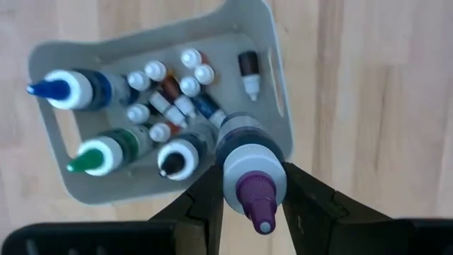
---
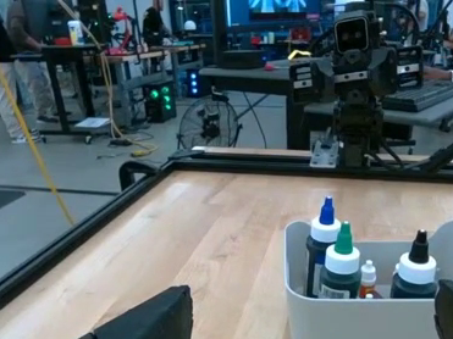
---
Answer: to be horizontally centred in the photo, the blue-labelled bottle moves left.
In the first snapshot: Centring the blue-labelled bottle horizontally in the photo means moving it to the right.
